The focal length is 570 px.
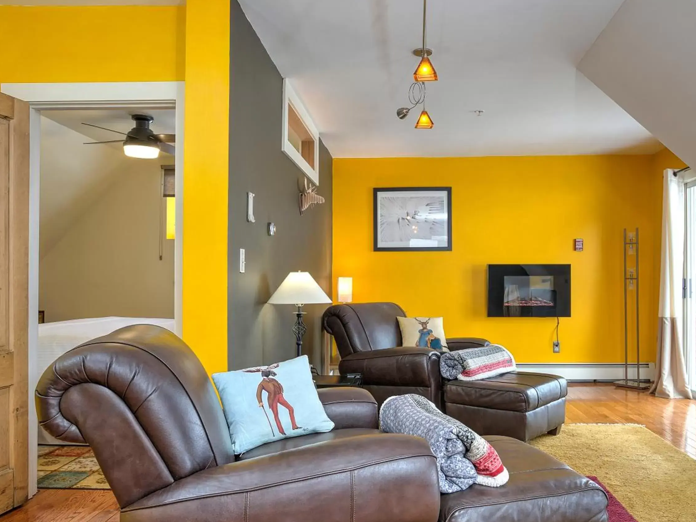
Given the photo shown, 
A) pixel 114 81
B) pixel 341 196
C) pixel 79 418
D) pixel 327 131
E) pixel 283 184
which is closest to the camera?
pixel 79 418

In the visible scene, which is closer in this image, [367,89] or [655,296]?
[367,89]

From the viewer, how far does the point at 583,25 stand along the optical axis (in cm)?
329

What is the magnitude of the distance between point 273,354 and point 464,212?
350 centimetres

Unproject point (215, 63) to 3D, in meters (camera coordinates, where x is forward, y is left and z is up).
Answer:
(3.04, 0.68, 1.02)

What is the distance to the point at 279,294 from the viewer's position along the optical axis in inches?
143

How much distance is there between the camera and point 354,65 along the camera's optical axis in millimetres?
4032

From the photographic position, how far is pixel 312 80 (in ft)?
14.3

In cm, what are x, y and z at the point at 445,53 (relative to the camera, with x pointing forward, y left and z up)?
(377, -65, 137)

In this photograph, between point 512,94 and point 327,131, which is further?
point 327,131

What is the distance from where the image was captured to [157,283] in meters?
7.21

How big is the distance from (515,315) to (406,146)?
7.47 ft

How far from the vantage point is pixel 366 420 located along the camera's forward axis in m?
2.53

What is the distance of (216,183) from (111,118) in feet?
9.11

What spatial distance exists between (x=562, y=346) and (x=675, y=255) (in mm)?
1600

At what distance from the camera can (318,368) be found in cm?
595

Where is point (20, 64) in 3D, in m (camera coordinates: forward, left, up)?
(3.34, 1.80, 1.08)

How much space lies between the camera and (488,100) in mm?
4688

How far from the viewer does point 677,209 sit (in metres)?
5.58

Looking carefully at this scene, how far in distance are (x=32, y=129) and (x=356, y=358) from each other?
2.49 metres

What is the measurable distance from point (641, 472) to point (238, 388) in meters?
2.38

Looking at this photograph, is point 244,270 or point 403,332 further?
point 403,332

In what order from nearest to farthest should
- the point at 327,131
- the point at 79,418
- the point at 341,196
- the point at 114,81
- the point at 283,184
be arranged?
the point at 79,418 < the point at 114,81 < the point at 283,184 < the point at 327,131 < the point at 341,196
